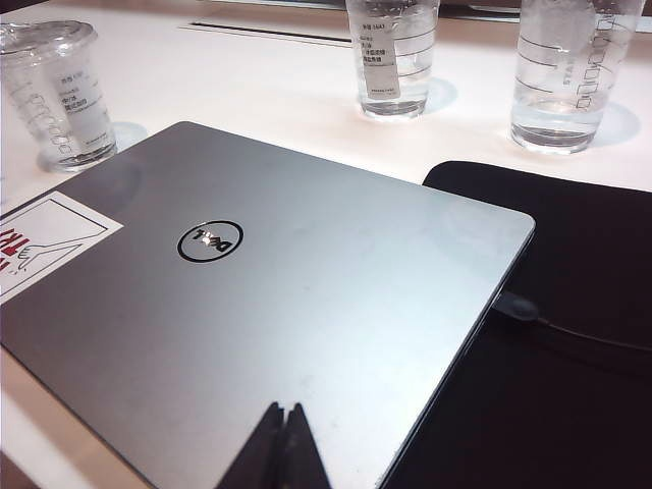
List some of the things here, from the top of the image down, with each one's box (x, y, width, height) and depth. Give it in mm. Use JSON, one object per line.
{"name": "clear plastic cup", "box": [511, 0, 134, 154], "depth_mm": 320}
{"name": "clear plastic cup", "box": [346, 0, 93, 118], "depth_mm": 389}
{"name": "clear plastic cup", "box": [0, 20, 116, 151], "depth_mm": 352}
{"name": "silver Dell laptop", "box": [0, 122, 534, 367], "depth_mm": 261}
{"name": "black desk mat", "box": [385, 162, 267, 327], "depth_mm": 205}
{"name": "black USB cable", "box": [492, 291, 160, 63], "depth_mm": 231}

